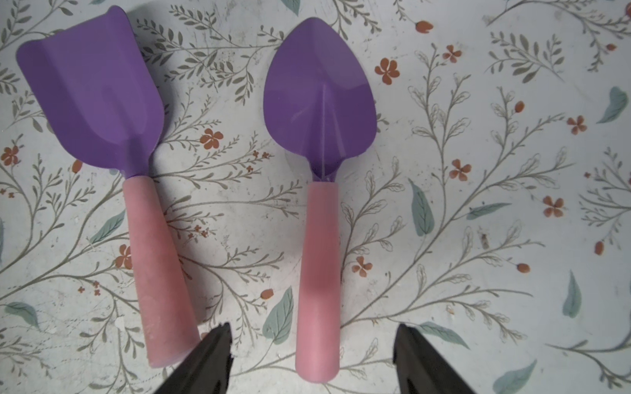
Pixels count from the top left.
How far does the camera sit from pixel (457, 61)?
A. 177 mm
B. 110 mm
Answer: A. 177 mm
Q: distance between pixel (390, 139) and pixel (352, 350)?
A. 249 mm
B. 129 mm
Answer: B. 129 mm
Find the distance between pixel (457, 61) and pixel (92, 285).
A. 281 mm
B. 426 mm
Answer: A. 281 mm
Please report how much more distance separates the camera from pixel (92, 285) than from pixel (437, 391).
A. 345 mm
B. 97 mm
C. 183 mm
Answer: B. 97 mm
